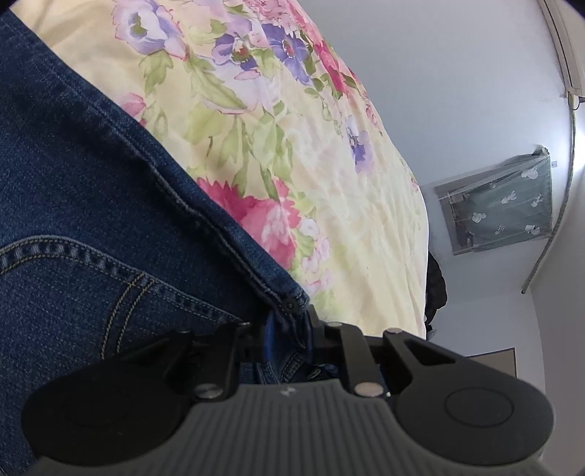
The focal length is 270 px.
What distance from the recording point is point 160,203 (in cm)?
10.8

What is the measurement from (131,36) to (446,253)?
101.49 inches

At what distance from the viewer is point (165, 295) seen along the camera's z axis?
0.106 m

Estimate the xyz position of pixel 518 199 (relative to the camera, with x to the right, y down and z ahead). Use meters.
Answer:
(1.799, -0.368, 1.568)

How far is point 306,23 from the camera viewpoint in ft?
1.310

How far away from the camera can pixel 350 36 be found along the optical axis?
1.186m

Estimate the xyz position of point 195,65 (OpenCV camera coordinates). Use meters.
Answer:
(-0.068, -0.132, 0.160)

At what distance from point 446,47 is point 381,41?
39.6cm

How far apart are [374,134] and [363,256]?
31.2cm

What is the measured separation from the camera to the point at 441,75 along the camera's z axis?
1197mm

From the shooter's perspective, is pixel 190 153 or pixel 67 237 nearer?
pixel 67 237

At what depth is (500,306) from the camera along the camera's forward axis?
221.1cm

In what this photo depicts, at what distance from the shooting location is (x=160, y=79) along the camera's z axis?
5.35 inches

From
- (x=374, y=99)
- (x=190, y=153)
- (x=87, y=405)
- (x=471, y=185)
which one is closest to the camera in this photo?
(x=87, y=405)

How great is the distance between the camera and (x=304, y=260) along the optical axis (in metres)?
0.209

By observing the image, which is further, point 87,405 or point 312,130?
point 312,130

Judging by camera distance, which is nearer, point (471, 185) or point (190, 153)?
point (190, 153)

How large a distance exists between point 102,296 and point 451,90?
1830 mm

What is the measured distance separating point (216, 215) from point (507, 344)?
3010mm

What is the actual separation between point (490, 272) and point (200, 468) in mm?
2914

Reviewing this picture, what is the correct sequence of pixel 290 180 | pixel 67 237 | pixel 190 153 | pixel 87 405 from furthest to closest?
pixel 290 180 > pixel 190 153 > pixel 67 237 > pixel 87 405

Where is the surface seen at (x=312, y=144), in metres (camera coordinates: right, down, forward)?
(0.023, -0.103, 0.263)

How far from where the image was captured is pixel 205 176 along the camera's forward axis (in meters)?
0.158
